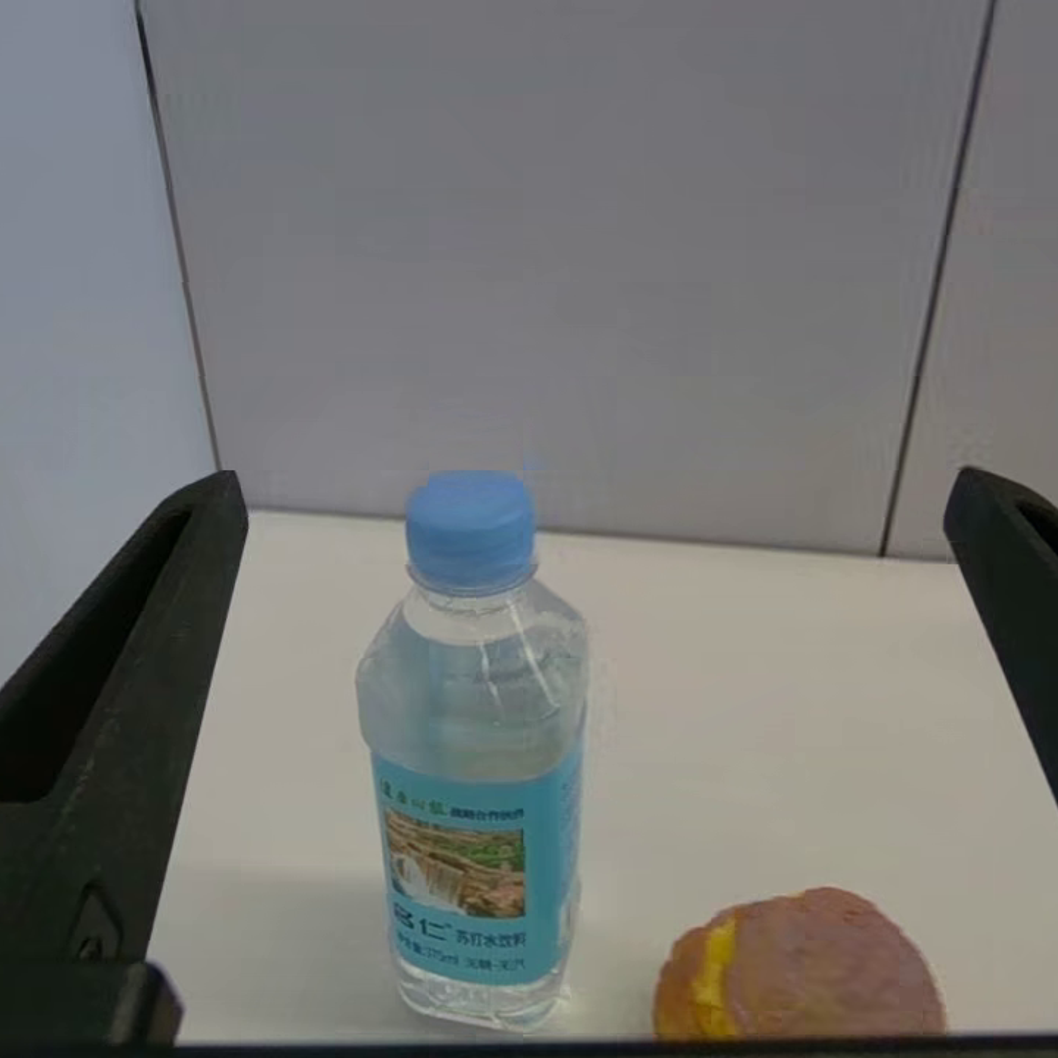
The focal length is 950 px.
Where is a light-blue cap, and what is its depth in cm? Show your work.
Pixel: (468, 509)
Edge pixels: (406, 533), (534, 533)
Size in pixels = 534 - 406 = 128 px
True size ≈ 3.1 cm
Distance = focal length * true size / size in pixels = 950 * 3.1 / 128 = 23.0 cm
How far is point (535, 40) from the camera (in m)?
0.45
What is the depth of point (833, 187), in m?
0.46
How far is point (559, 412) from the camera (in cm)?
53.4
